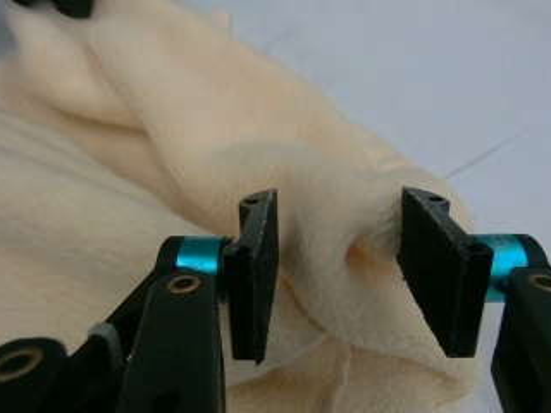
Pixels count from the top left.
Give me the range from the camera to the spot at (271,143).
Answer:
14.2 centimeters from the camera.
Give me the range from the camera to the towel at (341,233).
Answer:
11.2 centimeters from the camera.
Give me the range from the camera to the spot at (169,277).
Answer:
7.0 centimeters from the camera.
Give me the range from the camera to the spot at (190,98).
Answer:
16.3 centimeters from the camera.
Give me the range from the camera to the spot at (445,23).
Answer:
22.8 centimeters from the camera.
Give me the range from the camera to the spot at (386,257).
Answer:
11.5 centimeters from the camera.
